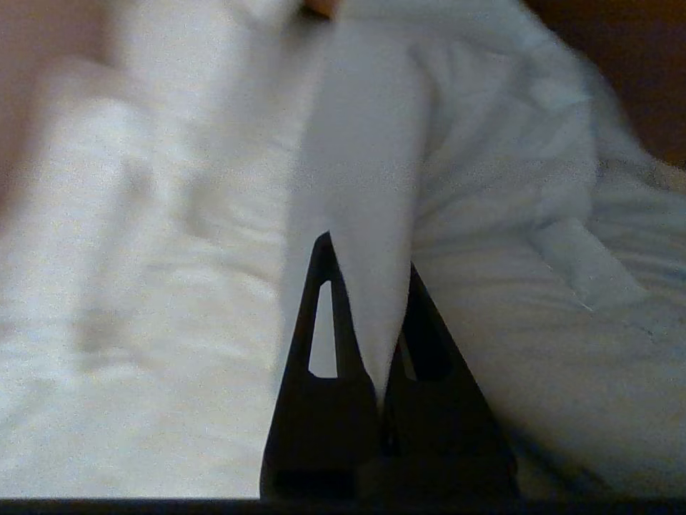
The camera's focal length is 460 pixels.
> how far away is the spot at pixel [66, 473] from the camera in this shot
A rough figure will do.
approximately 73 centimeters
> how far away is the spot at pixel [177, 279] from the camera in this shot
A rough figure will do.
approximately 80 centimeters
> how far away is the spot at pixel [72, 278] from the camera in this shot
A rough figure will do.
approximately 70 centimeters
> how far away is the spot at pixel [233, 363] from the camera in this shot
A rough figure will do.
approximately 64 centimeters
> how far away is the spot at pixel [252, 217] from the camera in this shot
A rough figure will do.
approximately 73 centimeters
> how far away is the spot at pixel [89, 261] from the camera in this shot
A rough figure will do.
approximately 70 centimeters
